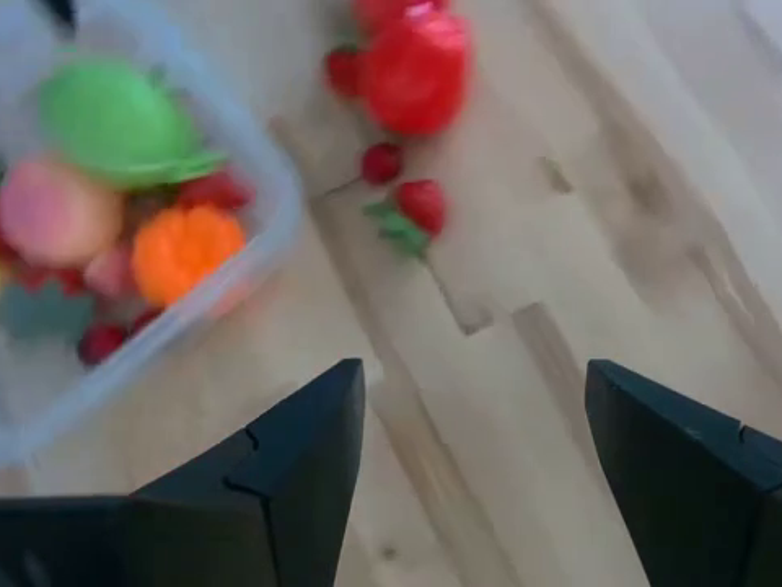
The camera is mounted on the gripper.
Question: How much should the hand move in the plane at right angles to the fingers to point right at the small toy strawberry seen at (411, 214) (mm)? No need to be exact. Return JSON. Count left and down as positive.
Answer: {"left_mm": 24, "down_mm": -1}

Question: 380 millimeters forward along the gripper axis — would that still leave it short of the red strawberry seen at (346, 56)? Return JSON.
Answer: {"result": false}

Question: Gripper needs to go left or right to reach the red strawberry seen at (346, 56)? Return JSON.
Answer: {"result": "left"}

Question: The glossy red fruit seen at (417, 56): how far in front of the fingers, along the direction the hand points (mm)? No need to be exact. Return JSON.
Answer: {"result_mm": 169}

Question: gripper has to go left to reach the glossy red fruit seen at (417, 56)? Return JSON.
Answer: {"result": true}

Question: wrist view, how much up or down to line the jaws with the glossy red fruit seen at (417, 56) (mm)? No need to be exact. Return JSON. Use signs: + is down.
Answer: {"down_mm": -72}

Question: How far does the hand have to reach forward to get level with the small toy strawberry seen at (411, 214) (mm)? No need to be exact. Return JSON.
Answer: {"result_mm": 154}

